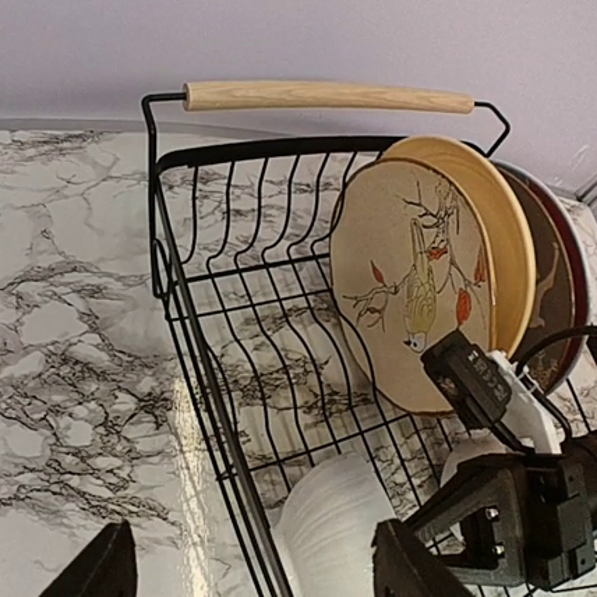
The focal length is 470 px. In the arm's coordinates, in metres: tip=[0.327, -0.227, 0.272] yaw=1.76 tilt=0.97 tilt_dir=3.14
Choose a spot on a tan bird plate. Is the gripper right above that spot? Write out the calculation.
Tan bird plate: pixel (410, 246)
Where the gripper would land: (165, 548)
Gap right in the image ≈ 0.163 m
Gap up in the image ≈ 0.208 m
Image right, in the arm's axes = (cos(yaw), sin(yaw)) = (cos(1.76), sin(1.76)) = (-0.188, 0.982)
Image up, in the arm's axes = (-sin(yaw), cos(yaw)) = (-0.982, -0.188)
Move = gap right × image right + gap up × image up = 0.163 × (-0.188, 0.982) + 0.208 × (-0.982, -0.188) = (-0.235, 0.121) m
New position = tip + move = (0.327, -0.227) + (-0.235, 0.121) = (0.092, -0.106) m
Length of the move = √((-0.235)² + 0.121²) = 0.264 m
Lined up (within 0.02 m)? 0.264 ≥ 0.02, so no
